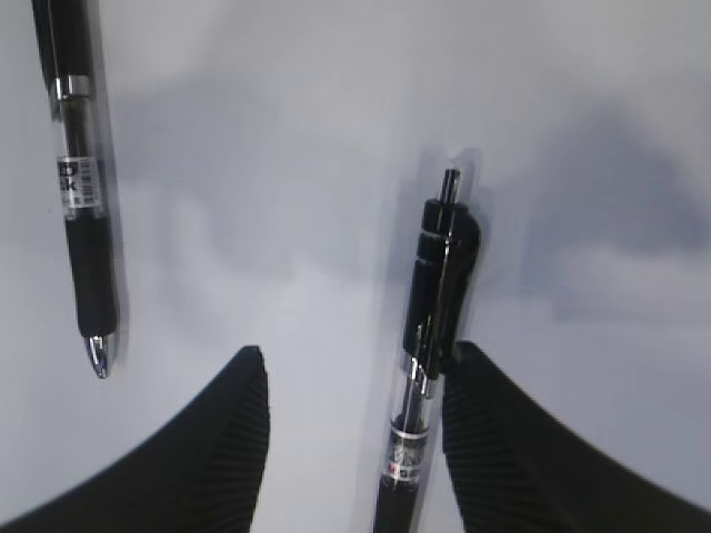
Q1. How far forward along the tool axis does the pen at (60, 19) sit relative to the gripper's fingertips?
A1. That'd be 7.1 cm.

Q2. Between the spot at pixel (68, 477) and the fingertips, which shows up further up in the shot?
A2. In the shot, the fingertips appear further up.

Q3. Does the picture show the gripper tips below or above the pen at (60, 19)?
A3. The gripper tips appear below the pen at (60, 19) in the picture.

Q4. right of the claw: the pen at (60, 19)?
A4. No.

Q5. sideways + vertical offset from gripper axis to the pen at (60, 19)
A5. It's 8.1 cm to the left and 6.7 cm up.

